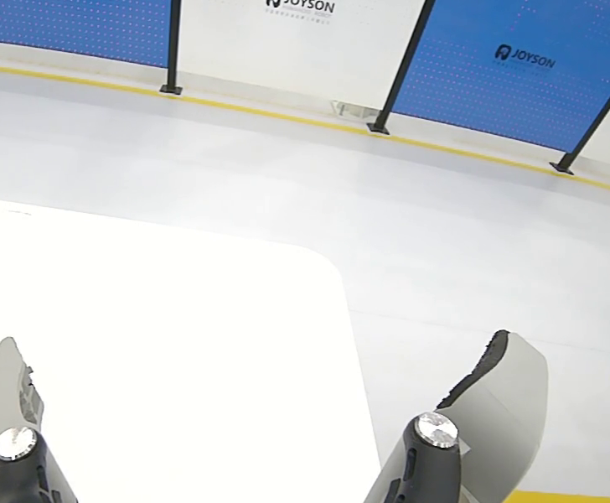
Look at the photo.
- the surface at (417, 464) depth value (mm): 80
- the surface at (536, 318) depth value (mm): 1810
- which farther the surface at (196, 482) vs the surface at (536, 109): surface at (536, 109)
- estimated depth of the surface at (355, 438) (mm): 297
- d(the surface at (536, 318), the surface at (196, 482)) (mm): 1888
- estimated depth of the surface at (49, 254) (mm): 366
